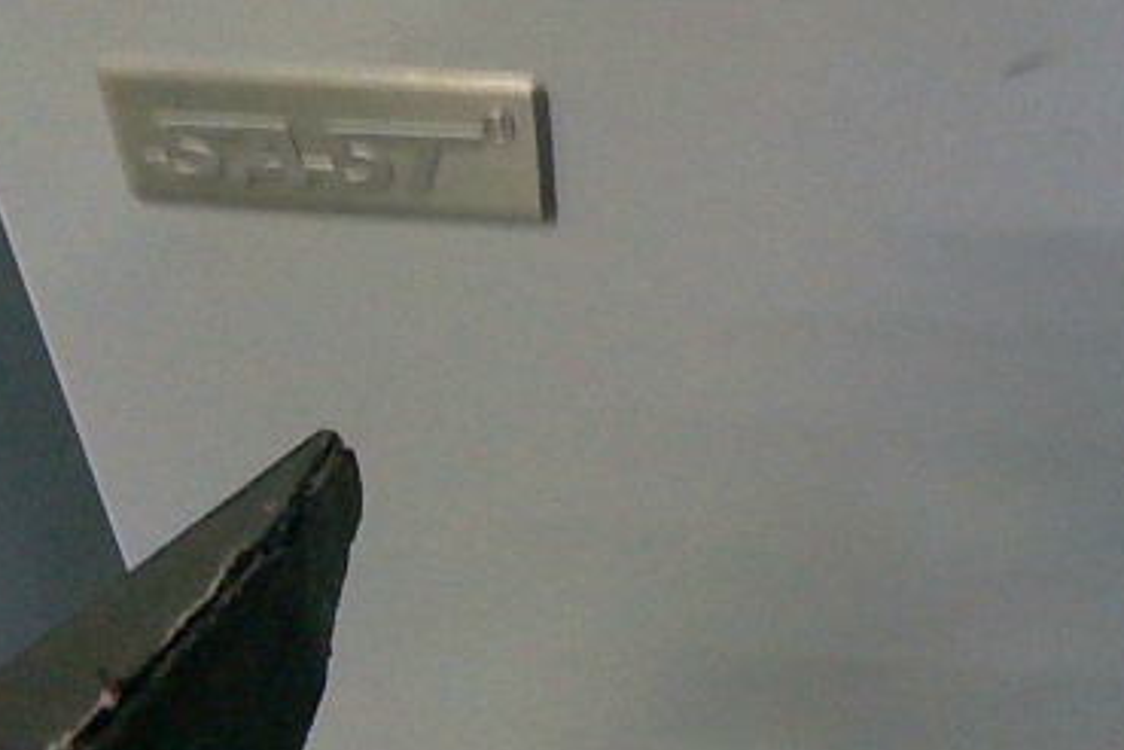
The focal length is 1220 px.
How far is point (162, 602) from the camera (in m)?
0.076
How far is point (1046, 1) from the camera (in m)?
0.187
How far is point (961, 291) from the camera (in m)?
0.214
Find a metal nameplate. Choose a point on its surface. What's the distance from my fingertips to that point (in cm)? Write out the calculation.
Where the fingertips would meet: at (836, 489), depth ≈ 10.2 cm
Metal nameplate: at (327, 141), depth ≈ 21.5 cm
Ahead = object depth - fingertip depth = 21.5 - 10.2 = 11.3 cm
Right of the fingertips ≈ -8.0 cm
Down from the fingertips ≈ -3.7 cm
Straight-line distance = √(ahead² + right² + down²) = √(11.3² + (-8.0)² + (-3.7)²) = 14.3 cm
